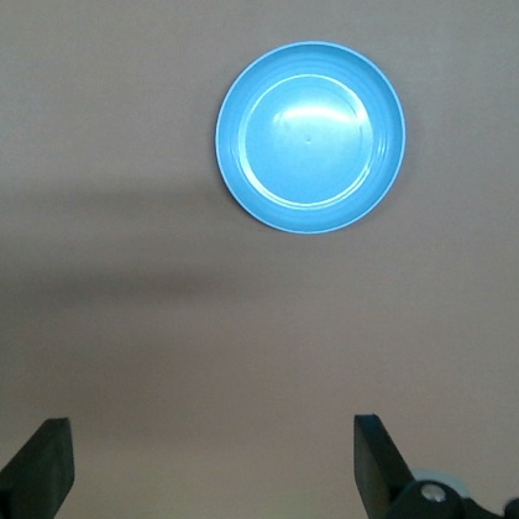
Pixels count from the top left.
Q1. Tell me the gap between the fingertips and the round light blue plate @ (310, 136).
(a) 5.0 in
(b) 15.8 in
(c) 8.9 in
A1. (b)

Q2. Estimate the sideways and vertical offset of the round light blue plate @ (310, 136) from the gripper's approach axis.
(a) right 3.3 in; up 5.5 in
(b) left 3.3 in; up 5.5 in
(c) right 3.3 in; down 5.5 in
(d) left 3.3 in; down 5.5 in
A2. (a)

